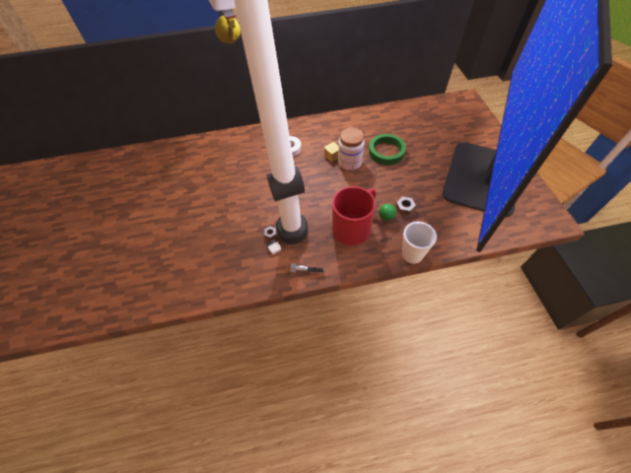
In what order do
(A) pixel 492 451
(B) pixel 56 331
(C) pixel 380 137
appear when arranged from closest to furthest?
(B) pixel 56 331 → (C) pixel 380 137 → (A) pixel 492 451

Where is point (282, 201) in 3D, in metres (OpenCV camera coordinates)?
(-0.067, -0.070, 0.720)

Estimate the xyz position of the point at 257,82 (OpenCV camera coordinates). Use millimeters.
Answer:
(-87, -232, 537)

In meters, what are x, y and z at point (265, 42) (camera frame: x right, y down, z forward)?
(-0.069, -0.270, 0.499)

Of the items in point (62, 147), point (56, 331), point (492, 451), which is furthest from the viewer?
point (492, 451)

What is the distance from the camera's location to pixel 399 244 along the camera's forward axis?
82.2 centimetres

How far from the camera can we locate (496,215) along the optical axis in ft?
2.012

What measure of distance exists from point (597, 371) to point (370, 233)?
4.710 ft

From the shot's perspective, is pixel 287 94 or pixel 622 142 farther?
pixel 622 142

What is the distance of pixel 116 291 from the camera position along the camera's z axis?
0.778m

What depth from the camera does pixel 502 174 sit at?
0.673 m

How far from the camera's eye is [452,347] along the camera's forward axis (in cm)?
162.4

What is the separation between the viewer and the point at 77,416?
4.956 ft

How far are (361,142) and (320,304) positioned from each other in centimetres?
104.3

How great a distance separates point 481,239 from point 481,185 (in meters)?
0.289

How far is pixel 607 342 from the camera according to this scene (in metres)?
1.617

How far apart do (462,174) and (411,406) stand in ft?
3.422

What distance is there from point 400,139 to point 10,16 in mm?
2447

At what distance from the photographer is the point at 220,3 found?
752 mm

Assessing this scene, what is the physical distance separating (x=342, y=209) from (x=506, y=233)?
0.384 meters

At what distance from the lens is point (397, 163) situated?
961 mm

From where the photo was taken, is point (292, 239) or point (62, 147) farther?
point (62, 147)

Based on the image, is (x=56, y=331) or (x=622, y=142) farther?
(x=622, y=142)
